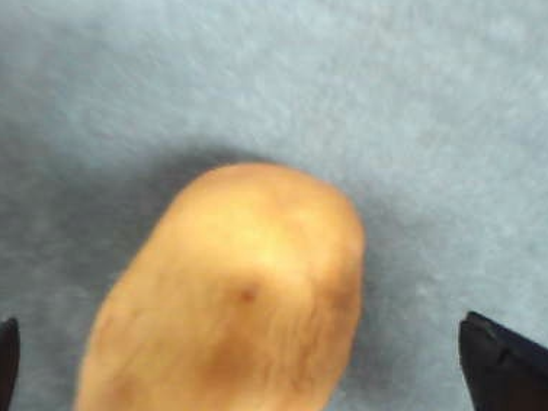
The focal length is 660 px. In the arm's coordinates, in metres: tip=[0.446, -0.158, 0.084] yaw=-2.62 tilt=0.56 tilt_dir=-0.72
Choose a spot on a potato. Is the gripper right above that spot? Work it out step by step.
Potato: pixel (223, 350)
Going straight down, the gripper lands at: (249, 336)
Gap right in the image ~ -0.006 m
Gap up in the image ~ -0.002 m
Image right, in the arm's axes = (cos(yaw), sin(yaw)) = (cos(-2.62), sin(-2.62)) = (-0.867, -0.498)
Image up, in the arm's axes = (-sin(yaw), cos(yaw)) = (0.498, -0.867)
Move = gap right * image right + gap up * image up = -0.006 * (-0.867, -0.498) + (-0.002) * (0.498, -0.867) = (0.004, 0.005) m
Target = tip + move = (0.446, -0.158) + (0.004, 0.005) = (0.450, -0.153) m
Distance to move = sqrt(0.004**2 + 0.005**2) = 0.006 m
Lined up (within 0.02 m)? 0.006 < 0.02, so yes
